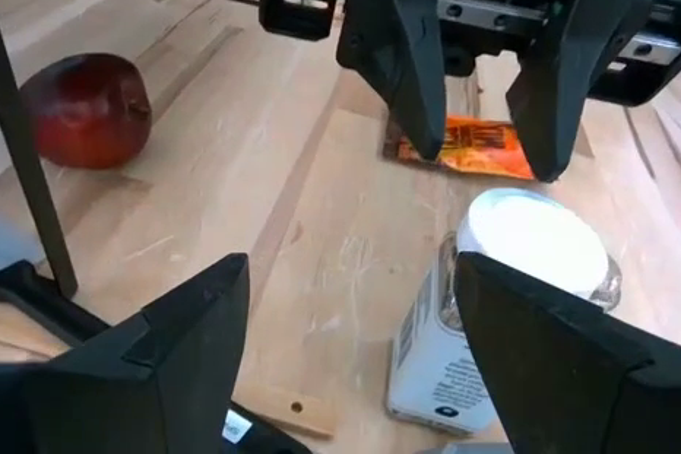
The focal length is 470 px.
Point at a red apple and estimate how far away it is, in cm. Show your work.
Position in the image: (91, 113)
Edge pixels: (73, 55), (104, 168)
Size in the image = √((104 − 73)² + (168 − 55)²) = 117 px
Actual size ≈ 6.6 cm
Depth = focal length × actual size / size in the image = 470 × 6.6 / 117 = 26.5 cm
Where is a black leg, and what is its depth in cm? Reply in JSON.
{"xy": [12, 118], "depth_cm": 15.9}
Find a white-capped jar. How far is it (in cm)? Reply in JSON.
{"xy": [532, 238], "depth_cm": 14.9}
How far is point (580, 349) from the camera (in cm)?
6.4
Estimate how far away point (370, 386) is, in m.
0.217
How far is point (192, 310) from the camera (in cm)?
7.6
